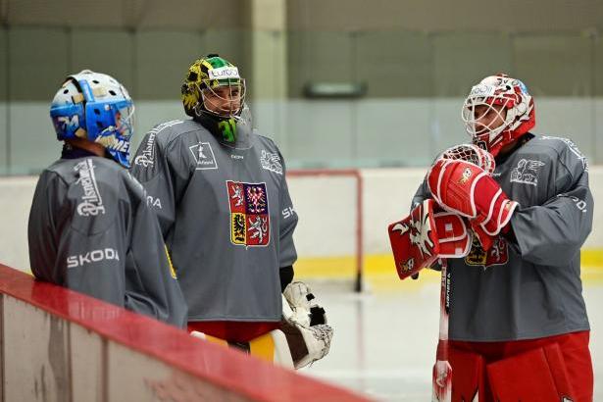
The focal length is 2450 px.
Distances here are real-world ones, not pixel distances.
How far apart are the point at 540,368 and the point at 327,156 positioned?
14.6 meters

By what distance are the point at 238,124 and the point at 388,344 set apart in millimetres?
5530

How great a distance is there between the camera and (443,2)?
2281 cm

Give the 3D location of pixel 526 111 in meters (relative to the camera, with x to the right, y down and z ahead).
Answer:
(0.65, -0.26, 7.08)

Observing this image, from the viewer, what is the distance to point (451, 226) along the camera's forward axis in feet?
22.2

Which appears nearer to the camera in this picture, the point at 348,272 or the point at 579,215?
the point at 579,215

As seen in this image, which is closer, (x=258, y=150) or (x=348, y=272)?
(x=258, y=150)

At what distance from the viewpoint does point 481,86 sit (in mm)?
7117

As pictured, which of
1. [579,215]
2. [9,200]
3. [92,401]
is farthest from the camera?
[9,200]

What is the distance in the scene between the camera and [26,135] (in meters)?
19.3

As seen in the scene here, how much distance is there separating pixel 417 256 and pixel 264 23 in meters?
15.2

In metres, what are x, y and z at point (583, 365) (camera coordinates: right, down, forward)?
(0.79, 0.46, 6.89)

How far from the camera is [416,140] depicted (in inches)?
851

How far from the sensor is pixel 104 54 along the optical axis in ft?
67.7

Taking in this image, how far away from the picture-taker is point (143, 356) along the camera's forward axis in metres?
3.68

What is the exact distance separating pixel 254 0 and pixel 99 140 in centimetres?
1697

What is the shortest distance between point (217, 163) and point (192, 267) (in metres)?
0.31

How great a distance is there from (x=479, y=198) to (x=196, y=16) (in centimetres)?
1547

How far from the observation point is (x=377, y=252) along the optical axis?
58.4 ft

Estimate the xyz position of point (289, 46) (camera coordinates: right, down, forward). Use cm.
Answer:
(-11, -139, 2216)

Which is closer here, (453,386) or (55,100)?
(55,100)

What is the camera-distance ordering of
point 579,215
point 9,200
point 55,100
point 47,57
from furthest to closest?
point 47,57
point 9,200
point 579,215
point 55,100

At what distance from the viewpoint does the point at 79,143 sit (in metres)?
5.22
